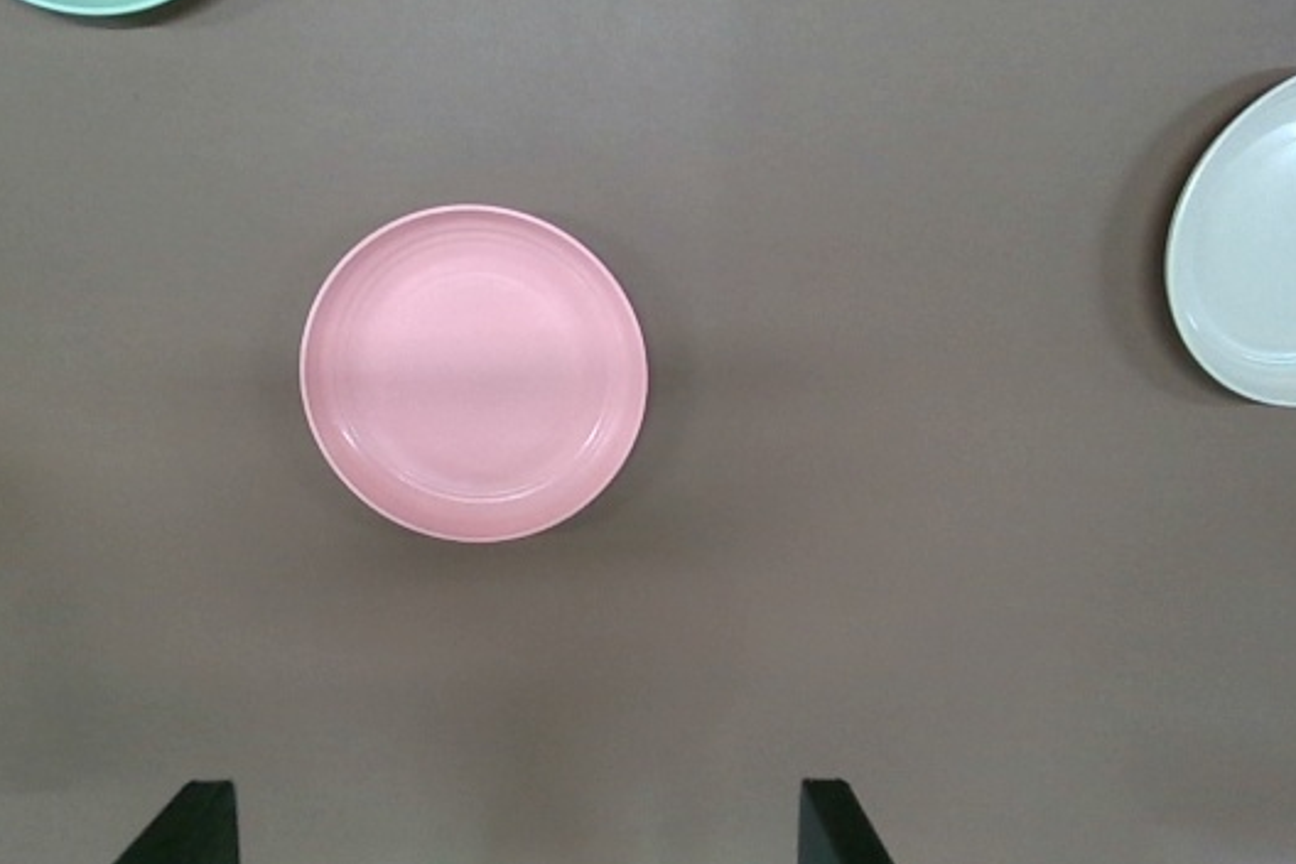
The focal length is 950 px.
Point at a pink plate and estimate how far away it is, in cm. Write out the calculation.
Location: (477, 374)
Opposite edges: (300, 373), (646, 373)
Size in pixels = 646 - 300 = 346 px
Physical size ≈ 19.8 cm
Distance = focal length · physical size / size in pixels = 950 · 19.8 / 346 = 54.4 cm
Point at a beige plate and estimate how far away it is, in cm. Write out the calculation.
Location: (1275, 236)
Opposite edges: (1261, 94), (1261, 403)
Size in pixels = 403 - 94 = 309 px
Physical size ≈ 17.9 cm
Distance = focal length · physical size / size in pixels = 950 · 17.9 / 309 = 55.0 cm
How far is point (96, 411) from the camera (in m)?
0.569
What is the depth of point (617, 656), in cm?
62.8
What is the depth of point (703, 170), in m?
0.538
